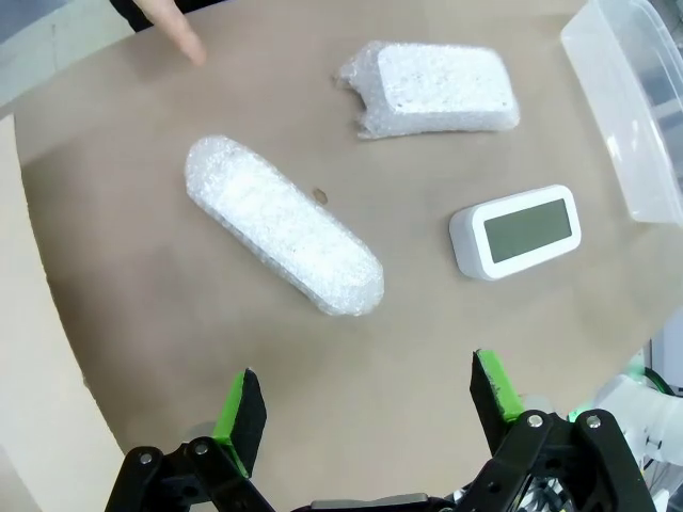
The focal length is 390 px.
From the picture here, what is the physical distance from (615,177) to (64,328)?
67.9 cm

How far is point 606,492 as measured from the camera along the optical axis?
0.06 m

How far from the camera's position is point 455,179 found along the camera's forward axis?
37.6 cm

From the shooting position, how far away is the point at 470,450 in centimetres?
37.7

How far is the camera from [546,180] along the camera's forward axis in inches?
15.79

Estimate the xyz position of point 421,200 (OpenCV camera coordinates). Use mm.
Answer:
(80, -59, 369)

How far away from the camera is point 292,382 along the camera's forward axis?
13.48 inches

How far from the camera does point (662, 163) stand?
33.6 centimetres

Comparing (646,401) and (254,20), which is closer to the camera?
(254,20)

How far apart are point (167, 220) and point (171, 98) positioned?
0.12m

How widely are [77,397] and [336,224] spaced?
219 millimetres

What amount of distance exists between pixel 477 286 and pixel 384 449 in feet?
0.63

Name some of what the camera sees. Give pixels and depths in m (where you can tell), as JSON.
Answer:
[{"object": "clear plastic bin", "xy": [629, 117]}, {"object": "unwrapped white clock", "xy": [517, 232], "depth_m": 0.338}]

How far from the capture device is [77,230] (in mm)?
306

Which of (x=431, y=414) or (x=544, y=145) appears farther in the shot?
(x=544, y=145)

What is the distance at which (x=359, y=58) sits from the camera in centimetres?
32.5

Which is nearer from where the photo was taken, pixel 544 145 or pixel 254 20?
pixel 254 20

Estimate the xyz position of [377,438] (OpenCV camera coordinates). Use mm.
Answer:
(38, 179, 357)
